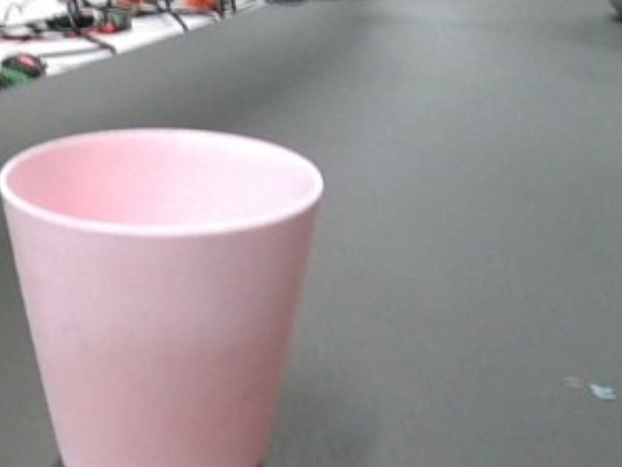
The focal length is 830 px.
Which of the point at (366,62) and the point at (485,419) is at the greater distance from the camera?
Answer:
the point at (366,62)
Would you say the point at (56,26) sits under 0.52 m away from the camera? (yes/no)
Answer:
no
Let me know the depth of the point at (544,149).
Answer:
0.566 m
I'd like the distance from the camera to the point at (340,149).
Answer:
0.536 m
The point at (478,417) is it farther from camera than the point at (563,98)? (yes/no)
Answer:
no
